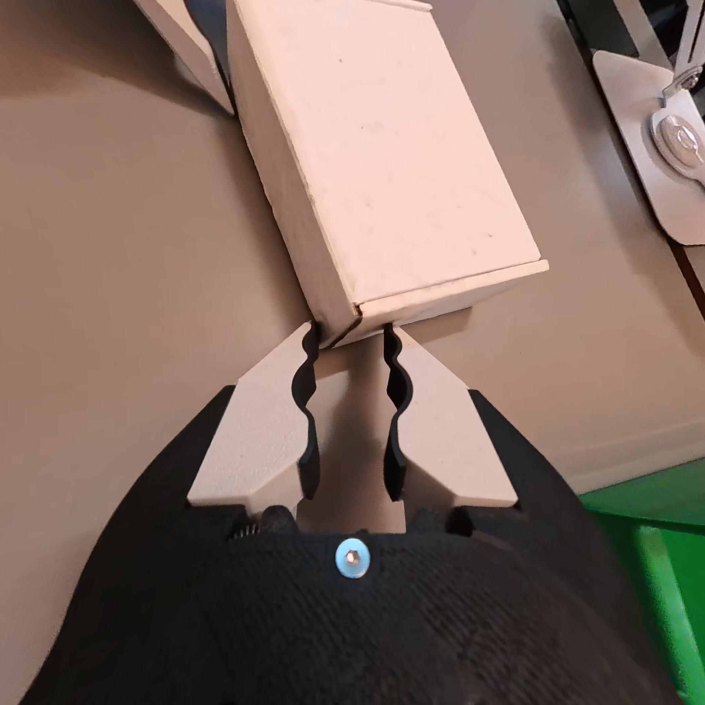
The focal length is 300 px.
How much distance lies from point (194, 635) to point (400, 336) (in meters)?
0.099

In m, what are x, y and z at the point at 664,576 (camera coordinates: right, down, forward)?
(0.129, 0.092, 0.122)

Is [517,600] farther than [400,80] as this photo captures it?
No

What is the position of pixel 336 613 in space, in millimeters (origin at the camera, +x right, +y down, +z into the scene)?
(-2, 38, 44)

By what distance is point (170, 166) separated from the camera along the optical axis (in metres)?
0.153

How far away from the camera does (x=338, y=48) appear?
13.1cm

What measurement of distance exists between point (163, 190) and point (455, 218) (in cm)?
14.3

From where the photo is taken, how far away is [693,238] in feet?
0.930

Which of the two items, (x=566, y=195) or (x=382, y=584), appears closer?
(x=382, y=584)

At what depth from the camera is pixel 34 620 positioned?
0.334 ft

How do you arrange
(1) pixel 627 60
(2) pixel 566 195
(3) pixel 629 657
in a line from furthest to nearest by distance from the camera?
1. (1) pixel 627 60
2. (2) pixel 566 195
3. (3) pixel 629 657

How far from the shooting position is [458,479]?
66 millimetres

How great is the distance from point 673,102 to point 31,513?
0.625 meters

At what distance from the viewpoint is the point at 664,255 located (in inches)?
10.61

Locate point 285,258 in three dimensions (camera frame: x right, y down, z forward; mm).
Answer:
(-37, -51, 160)

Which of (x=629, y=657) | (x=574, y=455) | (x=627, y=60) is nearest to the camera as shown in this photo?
(x=629, y=657)

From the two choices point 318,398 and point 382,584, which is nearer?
point 382,584

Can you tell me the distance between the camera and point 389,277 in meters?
0.112

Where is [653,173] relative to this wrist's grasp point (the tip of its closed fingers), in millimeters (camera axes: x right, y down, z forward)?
(294, -161, 137)

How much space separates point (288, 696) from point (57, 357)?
0.479ft

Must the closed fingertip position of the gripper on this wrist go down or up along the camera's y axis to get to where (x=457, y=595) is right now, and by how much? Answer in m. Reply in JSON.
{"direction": "down", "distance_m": 0.052}

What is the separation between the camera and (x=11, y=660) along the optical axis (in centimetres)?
9.8

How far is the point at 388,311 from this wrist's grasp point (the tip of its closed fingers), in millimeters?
45

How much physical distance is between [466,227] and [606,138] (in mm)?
292

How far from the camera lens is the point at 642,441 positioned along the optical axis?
0.682 feet

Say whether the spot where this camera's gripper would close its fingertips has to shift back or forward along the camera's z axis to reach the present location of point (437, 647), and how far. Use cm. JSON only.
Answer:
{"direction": "back", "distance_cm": 11.2}

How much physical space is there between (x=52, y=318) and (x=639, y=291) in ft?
1.265
